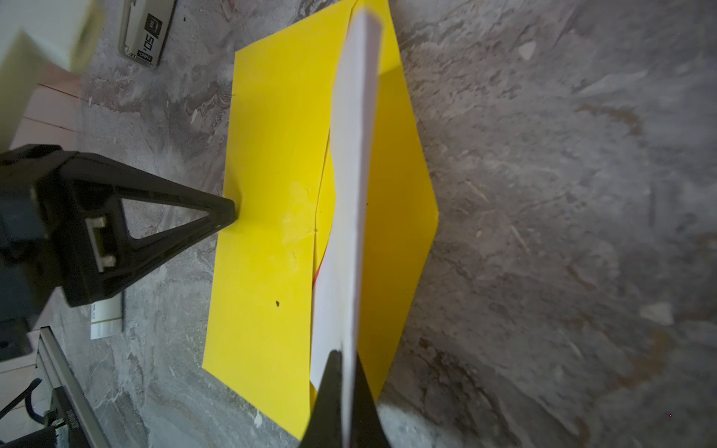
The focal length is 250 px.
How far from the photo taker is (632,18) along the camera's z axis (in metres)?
0.08

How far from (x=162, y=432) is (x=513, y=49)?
0.34 m

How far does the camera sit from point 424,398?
0.10 metres

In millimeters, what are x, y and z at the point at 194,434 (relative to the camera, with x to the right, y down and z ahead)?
(-109, 150, 187)

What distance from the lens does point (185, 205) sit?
0.15 meters

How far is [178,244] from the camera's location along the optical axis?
154mm

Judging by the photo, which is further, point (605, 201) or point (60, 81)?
point (60, 81)

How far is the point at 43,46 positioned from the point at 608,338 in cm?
22.7

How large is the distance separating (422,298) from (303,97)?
4.71 inches

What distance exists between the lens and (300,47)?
5.93 inches

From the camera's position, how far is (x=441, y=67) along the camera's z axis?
0.11m

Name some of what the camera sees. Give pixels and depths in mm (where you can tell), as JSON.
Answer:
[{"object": "letter", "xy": [355, 155]}, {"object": "envelope", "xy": [272, 174], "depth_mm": 156}]

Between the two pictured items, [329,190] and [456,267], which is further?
[329,190]

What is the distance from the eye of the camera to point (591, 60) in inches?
3.16

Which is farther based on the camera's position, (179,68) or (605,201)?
(179,68)

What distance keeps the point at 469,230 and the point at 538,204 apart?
2.3 centimetres

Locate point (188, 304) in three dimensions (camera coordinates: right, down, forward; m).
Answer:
(-0.125, 0.065, 0.205)

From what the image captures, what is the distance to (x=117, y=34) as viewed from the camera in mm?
261
